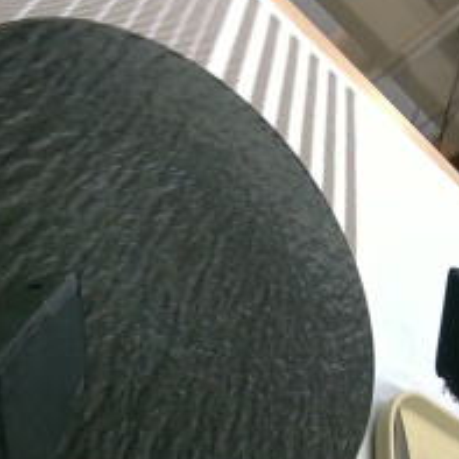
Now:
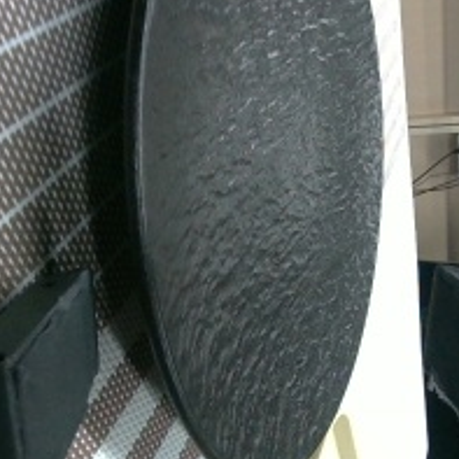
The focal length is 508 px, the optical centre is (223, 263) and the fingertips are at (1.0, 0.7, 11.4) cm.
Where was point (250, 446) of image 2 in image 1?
out of view
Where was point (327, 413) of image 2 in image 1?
[357, 418]
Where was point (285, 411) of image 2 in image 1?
[296, 445]
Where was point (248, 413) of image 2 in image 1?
out of view
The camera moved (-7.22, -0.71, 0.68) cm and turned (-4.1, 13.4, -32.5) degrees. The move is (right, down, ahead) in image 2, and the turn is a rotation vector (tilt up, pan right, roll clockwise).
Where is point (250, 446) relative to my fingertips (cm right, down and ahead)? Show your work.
Same point in image 1: out of view, so can't triangulate
Depth ≈ 15.6 cm
Right of the camera = (x − centre x) × depth ÷ focal length = (250 − 223) × 15.6 ÷ 508 = 0.8 cm
Down from the camera = (y − centre y) × depth ÷ focal length = (446 − 263) × 15.6 ÷ 508 = 5.6 cm
Offset = (right, down, depth) − fingertips = (0.8, 5.6, 15.6) − (1.0, 0.7, 11.4) = (-0.2, 4.9, 4.2) cm
Between the fingers? no
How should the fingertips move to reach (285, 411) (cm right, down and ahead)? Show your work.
Same point in image 1: (296, 445)
Lens distortion: small
With the camera's turn undone = (296, 445) rotated by (4.1, -13.4, 32.5) degrees = (84, 387)
Disparity in x = 84 − 285 = -201 px
Pixels from centre = 84 − 223 = -139 px
Depth = (focal length × move right − pixels from centre × move ahead) ÷ disparity = (508 × (-7.22) − (-139) × 0.68) ÷ (-201) = (-3667.76 − (-94.52)) ÷ (-201) = -3573.24 ÷ (-201) = 17.8 cm
Right of the camera = (x − centre x) × depth ÷ focal length = (285 − 223) × 17.8 ÷ 508 = 2.2 cm
Down from the camera = (y − centre y) × depth ÷ focal length = (411 − 263) × 17.8 ÷ 508 = 5.2 cm
Offset = (right, down, depth) − fingertips = (2.2, 5.2, 17.8) − (1.0, 0.7, 11.4) = (1.2, 4.5, 6.4) cm
Between the fingers? no
